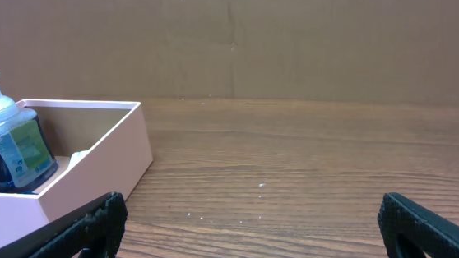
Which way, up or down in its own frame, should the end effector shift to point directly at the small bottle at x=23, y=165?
You'd move down.
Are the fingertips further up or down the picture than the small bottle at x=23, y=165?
The fingertips are further down in the picture.
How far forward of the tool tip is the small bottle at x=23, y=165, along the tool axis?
Still 21.3 cm.
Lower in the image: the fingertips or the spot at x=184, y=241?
The spot at x=184, y=241 is lower in the image.
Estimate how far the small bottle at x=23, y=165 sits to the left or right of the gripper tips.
29.9 cm left or so.
